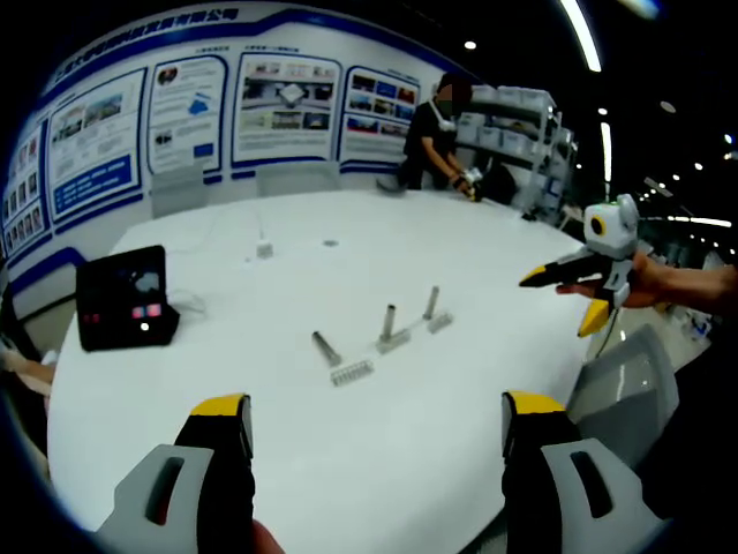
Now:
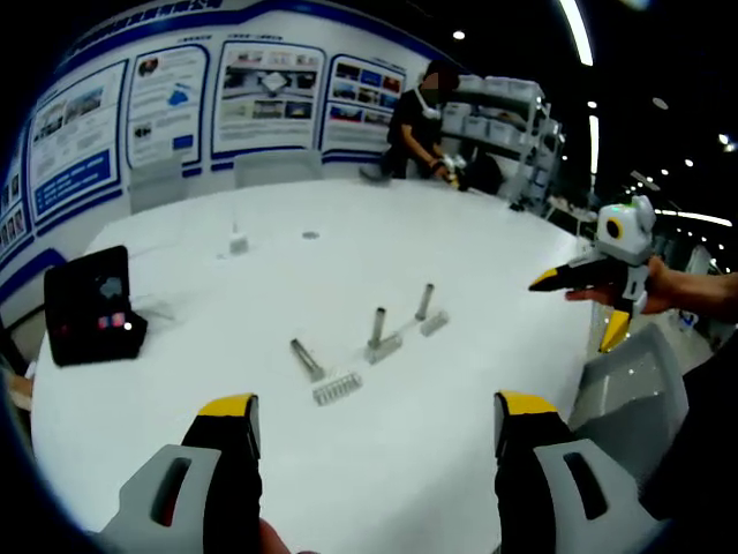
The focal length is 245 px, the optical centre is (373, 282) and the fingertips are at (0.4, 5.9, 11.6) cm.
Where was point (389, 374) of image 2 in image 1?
[399, 365]
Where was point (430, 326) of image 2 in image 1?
[436, 324]
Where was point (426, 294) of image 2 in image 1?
[432, 296]
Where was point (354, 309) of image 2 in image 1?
[367, 308]
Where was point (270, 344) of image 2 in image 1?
[293, 336]
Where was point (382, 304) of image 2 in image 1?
[392, 301]
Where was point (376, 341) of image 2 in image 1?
[387, 335]
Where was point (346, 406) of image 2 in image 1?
[360, 391]
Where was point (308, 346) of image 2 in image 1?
[327, 338]
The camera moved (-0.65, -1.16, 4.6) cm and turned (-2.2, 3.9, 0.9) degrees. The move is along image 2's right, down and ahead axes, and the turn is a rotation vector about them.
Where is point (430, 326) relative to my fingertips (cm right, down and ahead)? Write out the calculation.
Same point in image 1: (436, 324)
Lens distortion: small
Without the rotation = (436, 324) rotated by (2.2, -3.9, -0.9) degrees = (419, 313)
Shift in y = 313 − 326 = -13 px
Pixels from centre = 313 − 282 = 31 px
Depth = (focal length × move down − pixels from centre × move ahead) ÷ shift = (245 × (-1.16) − 31 × 4.6) ÷ (-13) = (-284.2 − 142.6) ÷ (-13) = -426.8 ÷ (-13) = 32.8 cm
Right of the camera ≈ 7.9 cm
Down from the camera ≈ 5.9 cm
Offset = (right, down, depth) − fingertips = (7.9, 5.9, 32.8) − (0.4, 5.9, 11.6) = (7.5, 0.0, 21.2) cm
Between the fingers? no
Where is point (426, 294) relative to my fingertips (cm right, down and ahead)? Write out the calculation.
Same point in image 1: (432, 296)
Lens distortion: small
Without the rotation = (432, 296) rotated by (2.2, -3.9, -0.9) degrees = (415, 286)
Shift in x = 415 − 426 = -11 px
Pixels from centre = 415 − 373 = 42 px
Depth = (focal length × move right − pixels from centre × move ahead) ÷ shift = (245 × (-0.65) − 42 × 4.6) ÷ (-11) = (-159.25 − 193.2) ÷ (-11) = -352.45 ÷ (-11) = 32.0 cm
Right of the camera = (x − centre x) × depth ÷ focal length = (426 − 373) × 32.0 ÷ 245 = 6.9 cm
Down from the camera = (y − centre y) × depth ÷ focal length = (294 − 282) × 32.0 ÷ 245 = 1.6 cm
Offset = (right, down, depth) − fingertips = (6.9, 1.6, 32.0) − (0.4, 5.9, 11.6) = (6.5, -4.3, 20.4) cm
Between the fingers? no
